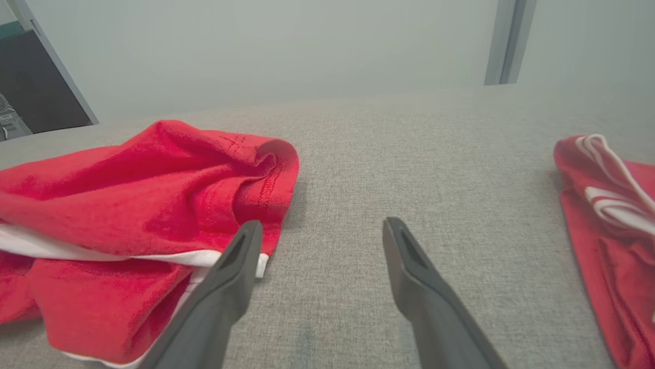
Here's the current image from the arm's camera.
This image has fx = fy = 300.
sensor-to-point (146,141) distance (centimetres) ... 19.5
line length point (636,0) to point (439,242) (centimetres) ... 67.9
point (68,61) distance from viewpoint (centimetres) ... 70.0
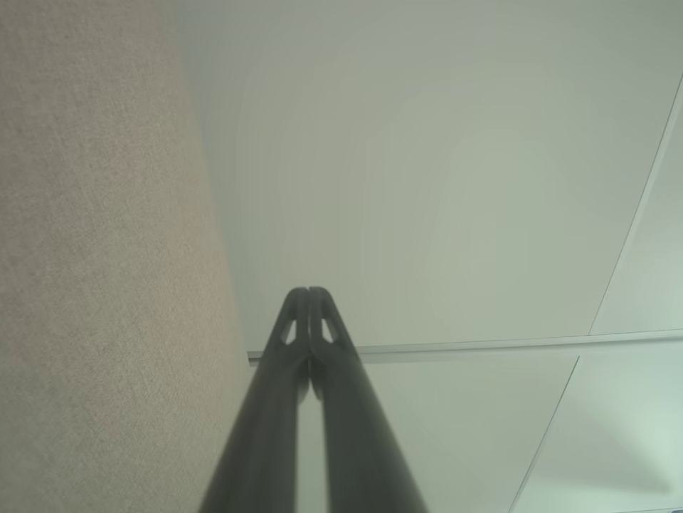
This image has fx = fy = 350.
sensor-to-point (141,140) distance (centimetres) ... 25.7
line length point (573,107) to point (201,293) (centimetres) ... 66.6
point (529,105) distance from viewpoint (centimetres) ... 61.3
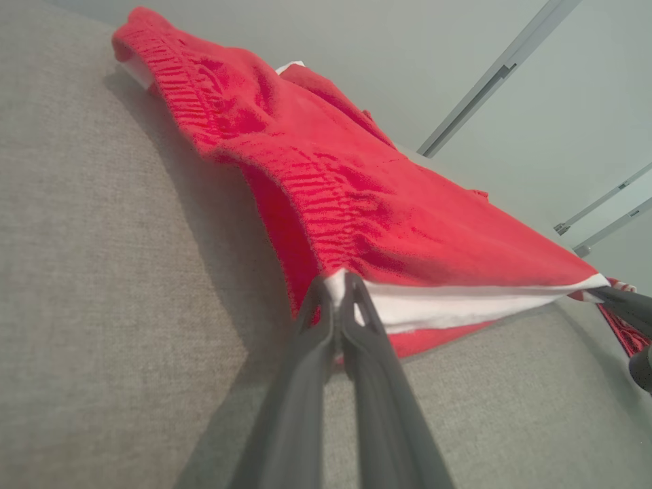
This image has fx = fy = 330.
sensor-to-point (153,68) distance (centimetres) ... 14.9
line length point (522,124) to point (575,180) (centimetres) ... 45.2
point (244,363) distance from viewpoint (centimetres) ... 11.4
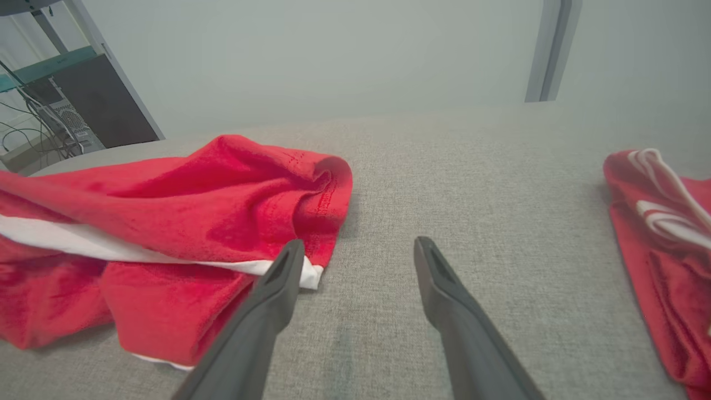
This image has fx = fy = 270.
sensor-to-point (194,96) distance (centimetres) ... 69.7
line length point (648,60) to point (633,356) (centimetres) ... 68.9
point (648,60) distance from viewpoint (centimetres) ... 49.0
